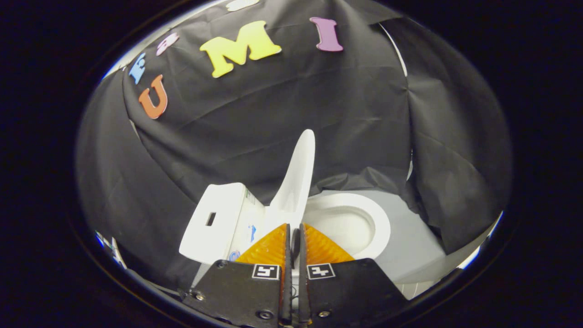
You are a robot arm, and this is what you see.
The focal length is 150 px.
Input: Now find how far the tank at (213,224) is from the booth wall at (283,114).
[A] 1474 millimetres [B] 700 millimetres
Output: B
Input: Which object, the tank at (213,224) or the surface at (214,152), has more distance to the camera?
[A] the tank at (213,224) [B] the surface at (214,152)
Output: B
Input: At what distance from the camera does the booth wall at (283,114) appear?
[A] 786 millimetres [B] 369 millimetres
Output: A
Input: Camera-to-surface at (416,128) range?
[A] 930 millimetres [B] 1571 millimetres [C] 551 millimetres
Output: C
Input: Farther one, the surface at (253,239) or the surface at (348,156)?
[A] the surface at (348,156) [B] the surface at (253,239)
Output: A
